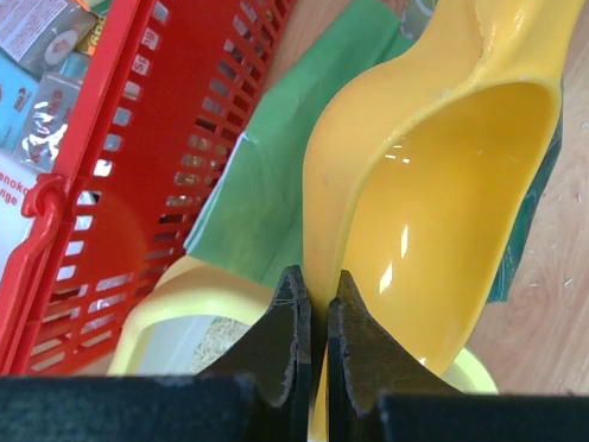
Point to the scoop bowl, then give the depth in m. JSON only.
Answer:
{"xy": [442, 188], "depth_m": 0.154}

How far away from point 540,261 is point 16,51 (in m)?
0.46

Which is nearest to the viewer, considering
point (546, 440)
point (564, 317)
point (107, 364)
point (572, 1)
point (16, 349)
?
point (546, 440)

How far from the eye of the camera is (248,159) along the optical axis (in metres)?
0.19

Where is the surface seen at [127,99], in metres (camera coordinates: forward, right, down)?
(0.293, -0.093, -0.068)

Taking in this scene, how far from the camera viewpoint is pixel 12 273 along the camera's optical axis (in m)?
0.26

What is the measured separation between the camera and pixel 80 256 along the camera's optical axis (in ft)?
1.01

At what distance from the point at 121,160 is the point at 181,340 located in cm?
21.4

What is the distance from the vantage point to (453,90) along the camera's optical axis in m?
0.09

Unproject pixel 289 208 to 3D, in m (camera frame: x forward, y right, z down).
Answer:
(0.203, -0.002, -0.005)

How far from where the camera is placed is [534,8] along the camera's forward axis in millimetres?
88

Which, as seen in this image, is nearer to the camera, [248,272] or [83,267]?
[248,272]

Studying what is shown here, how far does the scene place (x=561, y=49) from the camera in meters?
0.10

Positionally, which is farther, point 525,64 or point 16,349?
point 16,349

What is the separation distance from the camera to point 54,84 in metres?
0.37

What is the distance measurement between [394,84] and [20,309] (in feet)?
0.76

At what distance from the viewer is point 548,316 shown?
0.40 meters

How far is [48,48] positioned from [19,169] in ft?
0.37
